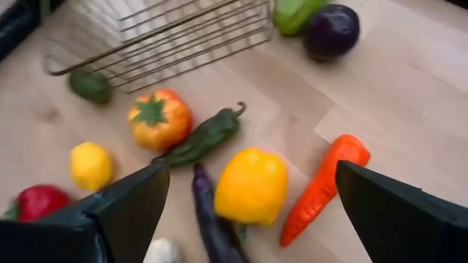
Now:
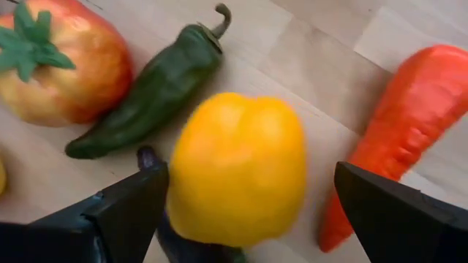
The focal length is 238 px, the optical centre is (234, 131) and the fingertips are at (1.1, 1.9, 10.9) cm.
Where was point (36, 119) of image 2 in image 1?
[144, 144]
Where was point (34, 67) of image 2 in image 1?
[153, 121]
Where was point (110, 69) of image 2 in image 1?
[182, 125]
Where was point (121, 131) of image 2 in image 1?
[181, 156]
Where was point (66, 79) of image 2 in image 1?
[163, 128]
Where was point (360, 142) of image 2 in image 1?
[310, 182]
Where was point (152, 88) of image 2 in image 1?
[200, 137]
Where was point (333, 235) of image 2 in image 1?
[287, 237]
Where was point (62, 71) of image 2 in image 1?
[162, 124]
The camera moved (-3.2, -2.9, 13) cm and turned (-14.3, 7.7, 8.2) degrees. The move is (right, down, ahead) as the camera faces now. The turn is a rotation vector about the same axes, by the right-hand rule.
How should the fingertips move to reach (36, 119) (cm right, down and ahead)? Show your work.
Same point in image 1: (144, 144)
Lens distortion: small
Without the rotation = (144, 144) rotated by (14.3, -7.7, -8.2) degrees = (103, 99)
Disparity in x = 103 - 36 = 67 px
Pixels from centre = 103 - 234 = -131 px
Depth = (focal length * move right - pixels from centre * move ahead) / disparity = (238 * (-3.2) - (-131) * 13) / 67 = (-761.6 - (-1703)) / 67 = 941.4 / 67 = 14.1 cm
Right of the camera ≈ -11.9 cm
Down from the camera ≈ -0.7 cm
From the fingertips = (right, down, depth) - fingertips = (-11.9, -0.7, 14.1) - (1.1, 1.9, 10.9) = (-13.0, -2.6, 3.2) cm
If I closed now, would that point be between the fingertips? no
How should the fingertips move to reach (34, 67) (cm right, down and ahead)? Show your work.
Same point in image 1: (153, 121)
Lens distortion: small
Without the rotation = (153, 121) rotated by (14.3, -7.7, -8.2) degrees = (106, 73)
Disparity in x = 106 - 34 = 72 px
Pixels from centre = 106 - 234 = -128 px
Depth = (focal length * move right - pixels from centre * move ahead) / disparity = (238 * (-3.2) - (-128) * 13) / 72 = (-761.6 - (-1664)) / 72 = 902.4 / 72 = 12.5 cm
Right of the camera ≈ -10.7 cm
Down from the camera ≈ -3.4 cm
From the fingertips = (right, down, depth) - fingertips = (-10.7, -3.4, 12.5) - (1.1, 1.9, 10.9) = (-11.8, -5.3, 1.6) cm
If I closed now, would that point be between the fingertips? no
